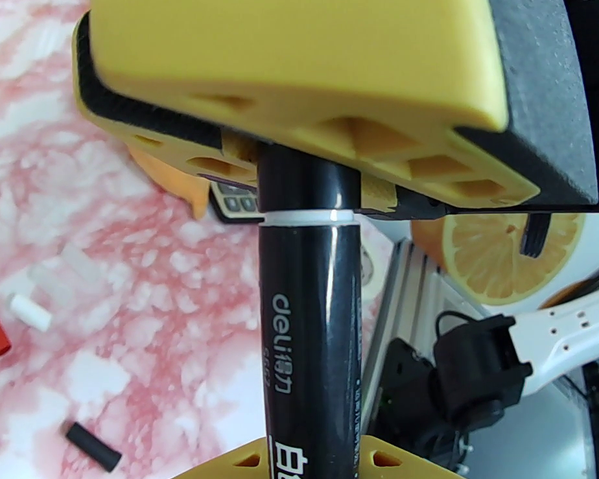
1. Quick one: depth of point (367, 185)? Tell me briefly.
Maybe 3.1 in.
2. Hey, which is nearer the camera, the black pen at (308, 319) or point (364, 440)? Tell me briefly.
Going with the black pen at (308, 319).
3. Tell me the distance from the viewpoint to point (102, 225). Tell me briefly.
13.7 in.
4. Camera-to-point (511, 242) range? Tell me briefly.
24.1 in, roughly.
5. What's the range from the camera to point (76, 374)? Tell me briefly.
About 10.2 in.
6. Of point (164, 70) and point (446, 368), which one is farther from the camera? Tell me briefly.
Point (446, 368) sits farther back.
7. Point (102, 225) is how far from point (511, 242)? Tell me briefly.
Best guess: 21.9 in.
